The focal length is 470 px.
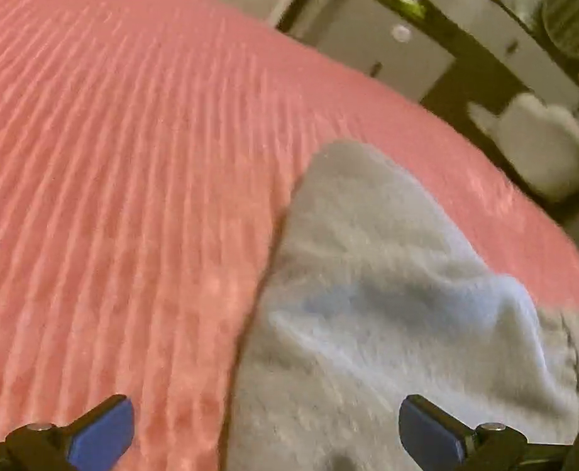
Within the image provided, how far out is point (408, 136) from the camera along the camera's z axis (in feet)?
1.76

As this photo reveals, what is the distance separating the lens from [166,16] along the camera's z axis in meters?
0.41

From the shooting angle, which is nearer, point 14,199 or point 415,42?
point 14,199

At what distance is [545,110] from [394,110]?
1.04m

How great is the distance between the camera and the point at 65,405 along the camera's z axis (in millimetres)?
151

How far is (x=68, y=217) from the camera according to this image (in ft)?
0.68

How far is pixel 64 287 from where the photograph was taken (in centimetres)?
18.3

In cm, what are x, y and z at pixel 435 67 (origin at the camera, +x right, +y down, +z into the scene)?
(49.0, -56.8, 144.5)

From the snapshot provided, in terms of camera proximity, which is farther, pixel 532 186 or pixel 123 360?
pixel 532 186

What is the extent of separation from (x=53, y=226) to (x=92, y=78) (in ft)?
0.48

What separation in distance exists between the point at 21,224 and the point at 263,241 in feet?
0.45

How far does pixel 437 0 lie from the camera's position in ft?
4.76

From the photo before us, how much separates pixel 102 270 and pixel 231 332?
68mm

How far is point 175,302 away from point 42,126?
135mm

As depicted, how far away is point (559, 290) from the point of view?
54.3 centimetres

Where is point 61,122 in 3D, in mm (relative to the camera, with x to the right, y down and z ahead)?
(-134, -70, 250)

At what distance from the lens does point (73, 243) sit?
20.0cm

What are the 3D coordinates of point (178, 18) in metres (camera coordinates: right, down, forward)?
(-0.105, -0.215, 0.415)

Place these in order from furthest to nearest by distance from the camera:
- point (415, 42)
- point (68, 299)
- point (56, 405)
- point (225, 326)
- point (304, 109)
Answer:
point (415, 42), point (304, 109), point (225, 326), point (68, 299), point (56, 405)

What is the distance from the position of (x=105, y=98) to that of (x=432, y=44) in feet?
4.49

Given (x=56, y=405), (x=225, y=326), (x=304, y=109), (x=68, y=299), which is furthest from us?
(x=304, y=109)

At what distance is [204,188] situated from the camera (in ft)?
0.91

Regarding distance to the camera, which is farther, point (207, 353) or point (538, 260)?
point (538, 260)
